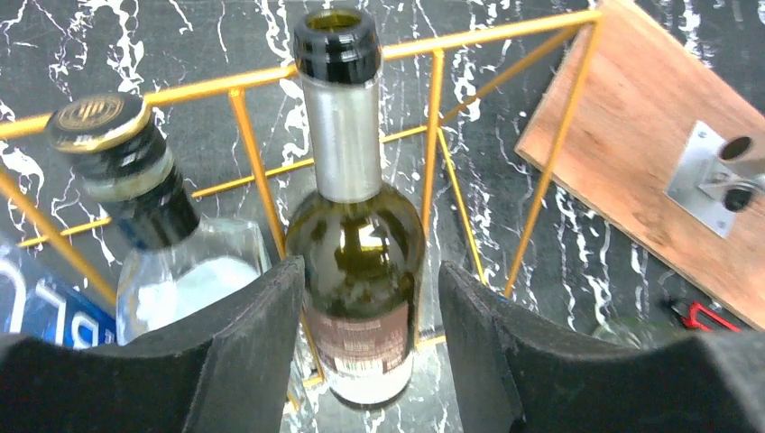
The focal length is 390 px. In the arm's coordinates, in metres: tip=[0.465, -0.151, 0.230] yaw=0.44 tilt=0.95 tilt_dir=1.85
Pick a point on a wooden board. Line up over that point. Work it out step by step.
Wooden board: at (649, 162)
Where the gripper would land: (359, 263)
Gap right in the image: about 0.357 m
Gap up in the image: about 0.098 m
Image right, in the arm's axes = (cos(yaw), sin(yaw)) = (cos(0.44), sin(0.44)) = (0.905, 0.426)
Image up, in the arm's axes = (-sin(yaw), cos(yaw)) = (-0.426, 0.905)
Move = gap right * image right + gap up * image up = 0.357 * (0.905, 0.426) + 0.098 * (-0.426, 0.905) = (0.281, 0.241) m
Goal = tip + move = (0.465, -0.151) + (0.281, 0.241) = (0.746, 0.090) m
Distance to move = sqrt(0.281^2 + 0.241^2) = 0.370 m
Lined up already (within 0.02 m)? 0.370 >= 0.02, so no
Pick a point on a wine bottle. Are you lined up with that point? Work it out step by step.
Wine bottle: at (356, 180)
Where the gripper would land: (359, 263)
Gap right in the image: about -0.004 m
Gap up in the image: about 0.034 m
Image right, in the arm's axes = (cos(yaw), sin(yaw)) = (cos(0.44), sin(0.44)) = (0.905, 0.426)
Image up, in the arm's axes = (-sin(yaw), cos(yaw)) = (-0.426, 0.905)
Move = gap right * image right + gap up * image up = -0.004 * (0.905, 0.426) + 0.034 * (-0.426, 0.905) = (-0.018, 0.029) m
Goal = tip + move = (0.465, -0.151) + (-0.018, 0.029) = (0.447, -0.122) m
Distance to move = sqrt((-0.018)^2 + 0.029^2) = 0.034 m
Lined up (within 0.02 m)? 0.034 >= 0.02, so no
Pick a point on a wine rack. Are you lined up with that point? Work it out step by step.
Wine rack: at (434, 135)
Where the gripper would land: (359, 263)
Gap right in the image: about 0.039 m
Gap up in the image: about 0.061 m
Image right, in the arm's axes = (cos(yaw), sin(yaw)) = (cos(0.44), sin(0.44)) = (0.905, 0.426)
Image up, in the arm's axes = (-sin(yaw), cos(yaw)) = (-0.426, 0.905)
Move = gap right * image right + gap up * image up = 0.039 * (0.905, 0.426) + 0.061 * (-0.426, 0.905) = (0.009, 0.072) m
Goal = tip + move = (0.465, -0.151) + (0.009, 0.072) = (0.474, -0.079) m
Distance to move = sqrt(0.009^2 + 0.072^2) = 0.073 m
Lined up (within 0.02 m)? 0.073 >= 0.02, so no
